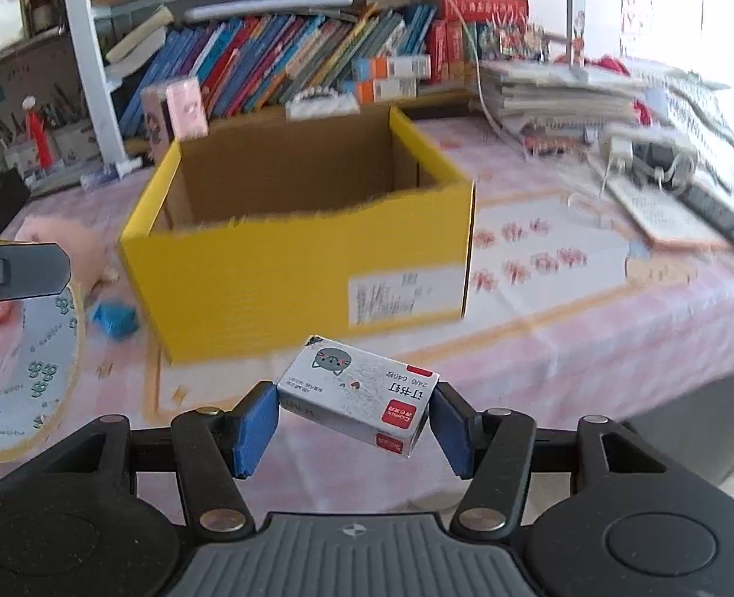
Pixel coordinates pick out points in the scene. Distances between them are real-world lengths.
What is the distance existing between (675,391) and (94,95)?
98.1 cm

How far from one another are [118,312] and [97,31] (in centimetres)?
68.1

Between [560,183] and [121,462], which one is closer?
[121,462]

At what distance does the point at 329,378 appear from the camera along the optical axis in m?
0.14

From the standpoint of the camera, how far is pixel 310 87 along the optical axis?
0.78 m

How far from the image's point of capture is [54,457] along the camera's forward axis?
2.59 inches

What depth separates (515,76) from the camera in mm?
601

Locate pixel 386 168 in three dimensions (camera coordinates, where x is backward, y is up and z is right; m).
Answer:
(-0.491, 0.148, 0.023)

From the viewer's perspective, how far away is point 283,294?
0.31 m

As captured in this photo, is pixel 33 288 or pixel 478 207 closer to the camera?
pixel 33 288

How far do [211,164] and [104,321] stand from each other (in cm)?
20.6

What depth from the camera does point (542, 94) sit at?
2.025ft

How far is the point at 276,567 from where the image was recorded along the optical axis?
0.05 meters

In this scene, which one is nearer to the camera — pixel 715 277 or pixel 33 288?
pixel 33 288

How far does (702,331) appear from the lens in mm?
381

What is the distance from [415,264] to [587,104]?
0.54m

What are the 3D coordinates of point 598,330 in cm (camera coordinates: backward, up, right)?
(-33.6, -2.8, 19.5)

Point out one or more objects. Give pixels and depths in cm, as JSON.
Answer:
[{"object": "open yellow box", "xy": [273, 279], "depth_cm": 29.9}, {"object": "staple box", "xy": [359, 397], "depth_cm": 13.0}]
